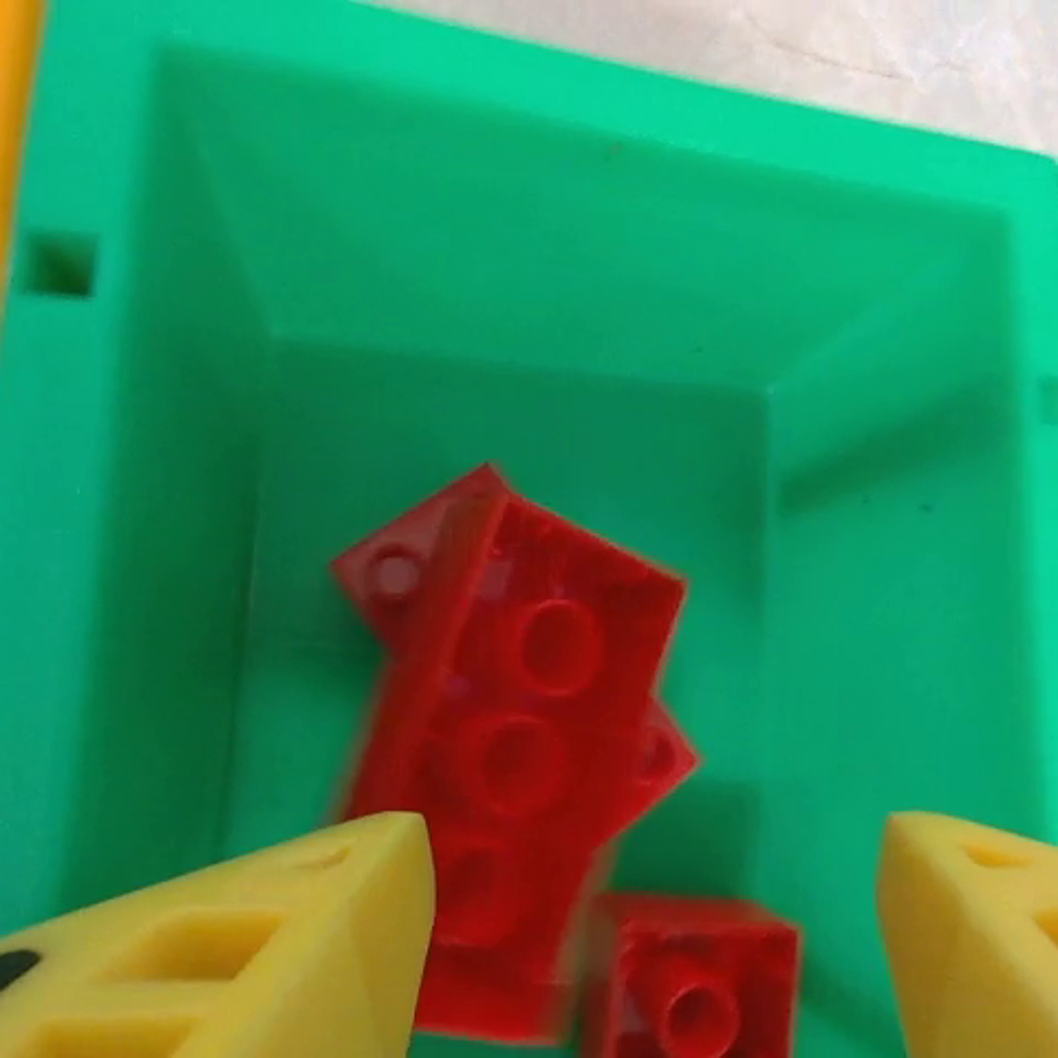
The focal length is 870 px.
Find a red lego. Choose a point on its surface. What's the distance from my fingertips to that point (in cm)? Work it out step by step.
Where the fingertips would meet: at (656, 859), depth ≈ 9.3 cm
Red lego: at (693, 979), depth ≈ 13.3 cm
Ahead = object depth − fingertip depth = 13.3 − 9.3 = 4.0 cm
Right of the fingertips ≈ 0.6 cm
Down from the fingertips ≈ 3.4 cm
Total distance = √(ahead² + right² + down²) = √(4.0² + 0.6² + 3.4²) = 5.3 cm
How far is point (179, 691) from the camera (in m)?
0.109
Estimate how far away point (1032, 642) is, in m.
0.106
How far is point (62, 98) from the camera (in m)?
0.082
